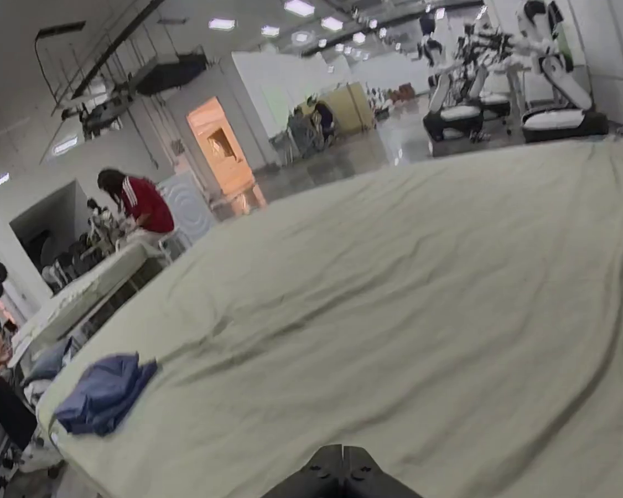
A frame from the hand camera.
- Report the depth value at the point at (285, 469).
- About 0.23 meters
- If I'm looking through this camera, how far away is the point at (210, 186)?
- About 8.00 meters
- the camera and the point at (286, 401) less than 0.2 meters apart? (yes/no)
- No
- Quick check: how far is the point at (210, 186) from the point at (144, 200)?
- About 5.95 meters
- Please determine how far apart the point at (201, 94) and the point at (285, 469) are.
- About 8.61 meters
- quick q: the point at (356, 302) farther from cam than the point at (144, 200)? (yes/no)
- No
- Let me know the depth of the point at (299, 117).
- About 7.06 meters
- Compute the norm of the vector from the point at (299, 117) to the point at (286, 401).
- About 7.51 meters
